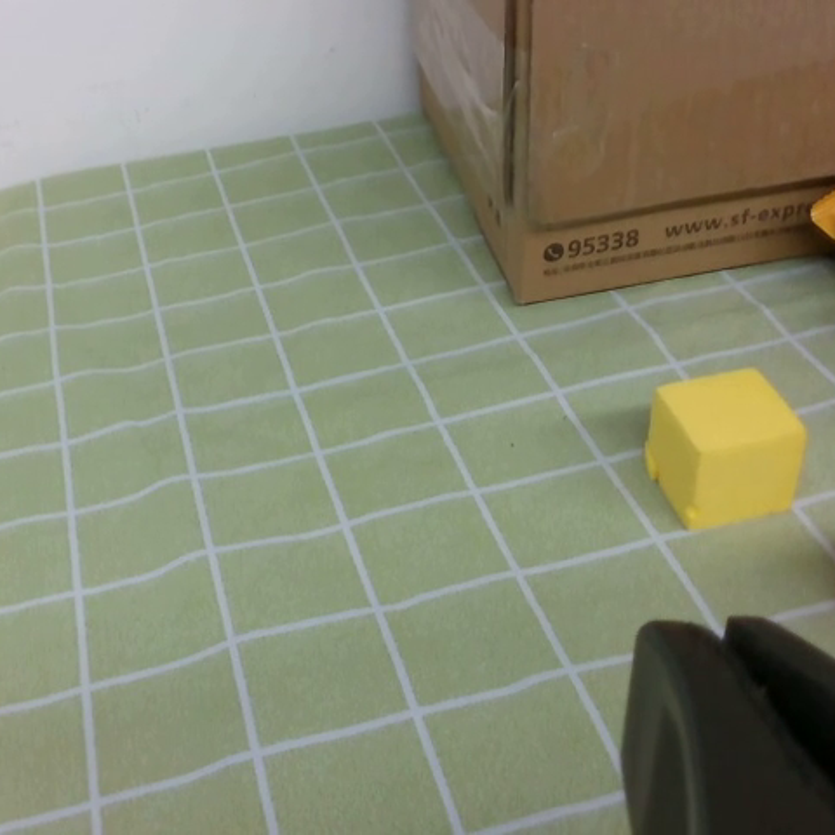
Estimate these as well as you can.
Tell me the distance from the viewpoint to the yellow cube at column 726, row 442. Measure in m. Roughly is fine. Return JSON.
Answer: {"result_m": 0.35}
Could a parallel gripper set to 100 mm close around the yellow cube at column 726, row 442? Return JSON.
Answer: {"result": true}
